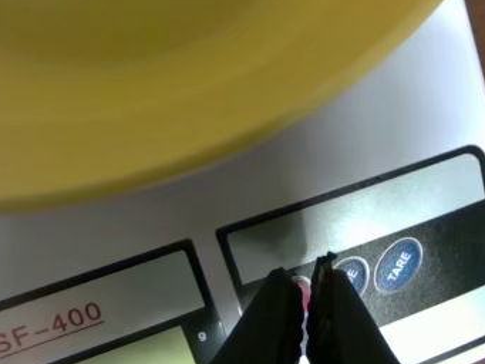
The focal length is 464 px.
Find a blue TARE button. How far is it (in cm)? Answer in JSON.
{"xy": [400, 263], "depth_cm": 11.5}
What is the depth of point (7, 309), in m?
0.095
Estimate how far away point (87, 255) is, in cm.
9.7
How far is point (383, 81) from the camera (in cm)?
10.7
